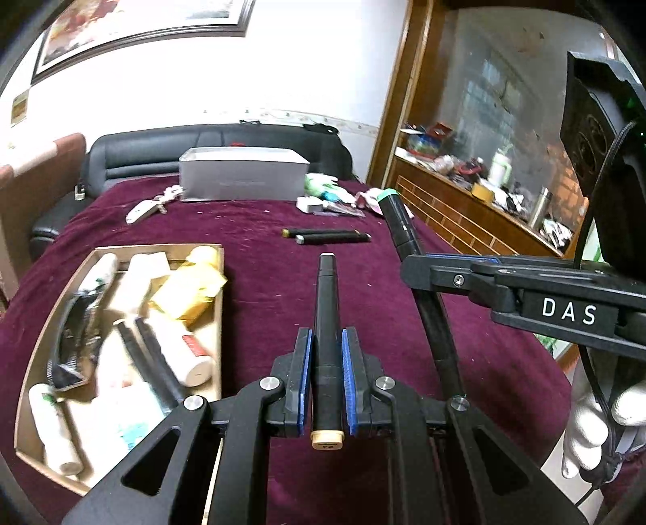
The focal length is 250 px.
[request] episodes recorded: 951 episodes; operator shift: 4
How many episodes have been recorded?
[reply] 951 episodes
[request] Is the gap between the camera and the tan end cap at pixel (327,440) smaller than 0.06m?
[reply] No
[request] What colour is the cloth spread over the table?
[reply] Dark purple or maroon
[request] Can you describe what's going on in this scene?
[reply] A pair of black robotic arms or grippers reaches over a cloth-covered table holding a shallow box of bottles and packets, a grey bin and some black marker-like items. Behind the table are a black sofa, a framed picture on a white wall and a brick-fronted counter cluttered with things.
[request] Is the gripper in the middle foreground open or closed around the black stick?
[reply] Closed on the stick
